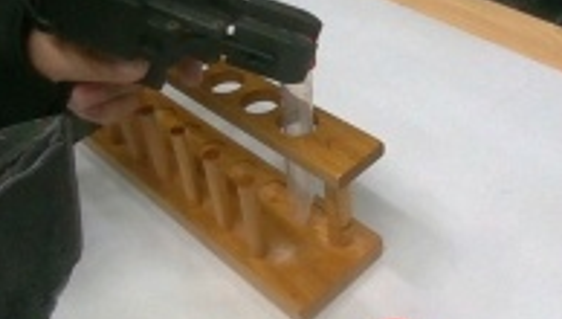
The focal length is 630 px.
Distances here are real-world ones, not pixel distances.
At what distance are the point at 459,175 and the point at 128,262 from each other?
0.217m

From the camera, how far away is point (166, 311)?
0.359m

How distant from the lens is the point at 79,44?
0.296 metres

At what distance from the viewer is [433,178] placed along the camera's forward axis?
16.48 inches

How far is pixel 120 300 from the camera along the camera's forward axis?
367 millimetres

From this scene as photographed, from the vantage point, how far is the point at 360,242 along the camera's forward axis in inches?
14.30

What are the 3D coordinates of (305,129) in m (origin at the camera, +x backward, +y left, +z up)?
(-0.332, -0.013, 0.016)

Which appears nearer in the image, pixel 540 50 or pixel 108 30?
pixel 108 30

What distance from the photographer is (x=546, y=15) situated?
1645 mm

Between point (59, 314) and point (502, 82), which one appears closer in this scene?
point (59, 314)

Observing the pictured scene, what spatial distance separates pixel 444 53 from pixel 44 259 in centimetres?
48.9

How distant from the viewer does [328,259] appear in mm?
357

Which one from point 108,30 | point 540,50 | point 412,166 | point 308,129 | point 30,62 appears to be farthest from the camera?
point 540,50

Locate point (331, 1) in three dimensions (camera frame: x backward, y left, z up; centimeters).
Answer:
(-61.5, -5.1, 15.7)

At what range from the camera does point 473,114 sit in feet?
1.525

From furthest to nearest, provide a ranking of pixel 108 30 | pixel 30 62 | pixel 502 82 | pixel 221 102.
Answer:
pixel 502 82 > pixel 221 102 > pixel 30 62 > pixel 108 30

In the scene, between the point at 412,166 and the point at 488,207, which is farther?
the point at 412,166

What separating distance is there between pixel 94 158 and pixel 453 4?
0.387 m

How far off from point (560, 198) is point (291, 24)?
0.213 metres

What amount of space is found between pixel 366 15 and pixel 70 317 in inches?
14.67

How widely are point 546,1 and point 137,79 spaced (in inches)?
61.49

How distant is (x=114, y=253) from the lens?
1.290ft

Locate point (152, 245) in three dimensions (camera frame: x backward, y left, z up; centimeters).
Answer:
(-39.6, 7.8, -5.1)
